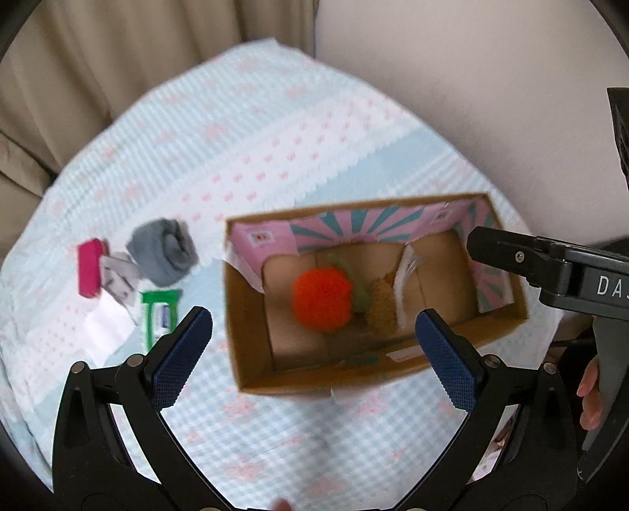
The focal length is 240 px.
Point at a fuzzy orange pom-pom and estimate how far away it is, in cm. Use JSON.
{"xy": [322, 291], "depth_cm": 27.2}
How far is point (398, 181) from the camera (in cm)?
40.3
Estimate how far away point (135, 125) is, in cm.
42.4
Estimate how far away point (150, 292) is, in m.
0.313
